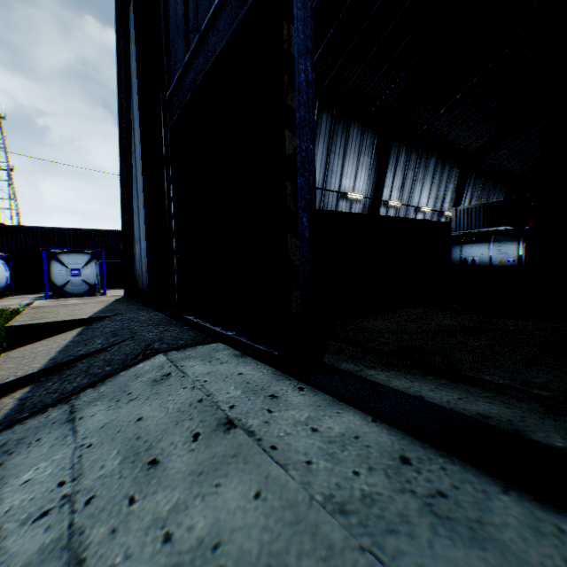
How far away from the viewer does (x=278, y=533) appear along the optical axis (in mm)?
1315

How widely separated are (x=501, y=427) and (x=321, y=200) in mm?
17832

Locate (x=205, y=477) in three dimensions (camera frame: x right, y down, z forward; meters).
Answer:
(-0.48, 1.19, 1.74)

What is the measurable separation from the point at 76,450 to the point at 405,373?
3113mm

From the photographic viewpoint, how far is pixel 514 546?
1164mm

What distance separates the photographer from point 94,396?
323 centimetres

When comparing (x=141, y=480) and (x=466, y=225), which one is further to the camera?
(x=466, y=225)

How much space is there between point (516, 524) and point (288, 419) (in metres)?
1.35

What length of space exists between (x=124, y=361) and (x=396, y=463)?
3760 mm

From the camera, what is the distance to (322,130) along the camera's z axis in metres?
17.2

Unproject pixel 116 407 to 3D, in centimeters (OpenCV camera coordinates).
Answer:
(-168, 125, 284)

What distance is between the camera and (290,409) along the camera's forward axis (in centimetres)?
231

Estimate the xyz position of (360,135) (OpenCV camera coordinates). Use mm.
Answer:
(5166, -9943, 19109)

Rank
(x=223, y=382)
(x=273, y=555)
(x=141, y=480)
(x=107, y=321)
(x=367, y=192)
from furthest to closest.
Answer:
(x=367, y=192) → (x=107, y=321) → (x=223, y=382) → (x=141, y=480) → (x=273, y=555)

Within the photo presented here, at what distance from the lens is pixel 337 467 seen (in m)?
1.64

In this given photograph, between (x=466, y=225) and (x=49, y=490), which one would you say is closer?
(x=49, y=490)

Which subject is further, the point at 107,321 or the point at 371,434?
the point at 107,321

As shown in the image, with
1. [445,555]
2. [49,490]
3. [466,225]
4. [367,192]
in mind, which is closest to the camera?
[445,555]

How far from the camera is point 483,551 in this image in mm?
1146

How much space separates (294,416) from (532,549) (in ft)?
4.60

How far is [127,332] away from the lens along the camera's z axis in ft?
18.0

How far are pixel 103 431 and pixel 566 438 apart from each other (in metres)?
3.52

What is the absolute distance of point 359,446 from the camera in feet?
6.00
